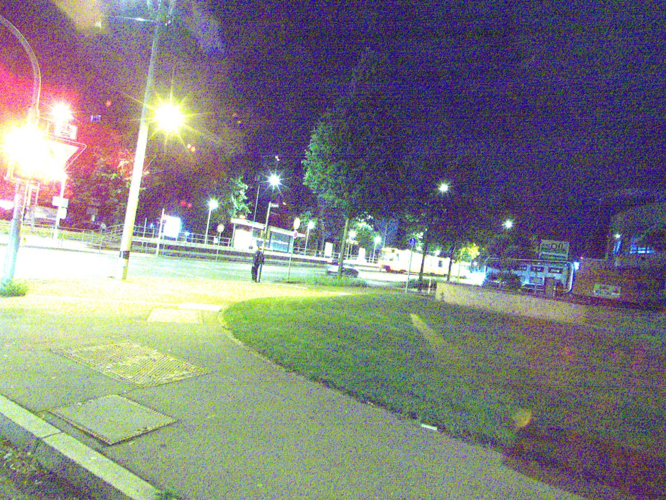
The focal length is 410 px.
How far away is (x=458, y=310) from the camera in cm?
725

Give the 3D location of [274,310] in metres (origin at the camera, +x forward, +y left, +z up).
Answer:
(8.68, 1.23, -1.23)

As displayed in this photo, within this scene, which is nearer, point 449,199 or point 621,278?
point 449,199

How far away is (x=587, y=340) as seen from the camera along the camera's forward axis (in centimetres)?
607

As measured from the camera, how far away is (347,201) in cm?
2357

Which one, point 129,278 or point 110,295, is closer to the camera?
point 110,295

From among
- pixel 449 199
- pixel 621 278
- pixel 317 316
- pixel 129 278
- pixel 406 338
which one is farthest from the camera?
pixel 621 278

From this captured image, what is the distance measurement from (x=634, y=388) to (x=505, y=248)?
10442 millimetres

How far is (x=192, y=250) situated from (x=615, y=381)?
39.5 m

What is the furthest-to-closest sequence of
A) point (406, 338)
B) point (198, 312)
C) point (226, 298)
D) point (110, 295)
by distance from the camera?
point (226, 298), point (110, 295), point (198, 312), point (406, 338)

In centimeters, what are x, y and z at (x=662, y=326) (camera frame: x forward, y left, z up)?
(899, -723, -162)

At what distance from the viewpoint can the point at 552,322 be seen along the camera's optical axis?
6784 mm

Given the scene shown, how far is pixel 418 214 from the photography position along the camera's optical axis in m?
35.1

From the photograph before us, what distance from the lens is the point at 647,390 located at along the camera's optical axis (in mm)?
4680

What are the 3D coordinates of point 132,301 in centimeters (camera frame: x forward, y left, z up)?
(914, 447, -112)

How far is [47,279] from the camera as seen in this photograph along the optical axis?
12418 millimetres

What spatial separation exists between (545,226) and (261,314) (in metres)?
82.5

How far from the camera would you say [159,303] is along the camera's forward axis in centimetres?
922

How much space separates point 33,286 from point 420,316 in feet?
30.9

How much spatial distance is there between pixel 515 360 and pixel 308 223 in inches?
2650

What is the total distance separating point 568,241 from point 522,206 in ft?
25.6

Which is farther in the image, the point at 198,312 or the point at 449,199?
the point at 449,199

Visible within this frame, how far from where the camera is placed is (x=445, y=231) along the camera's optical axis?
38409 mm
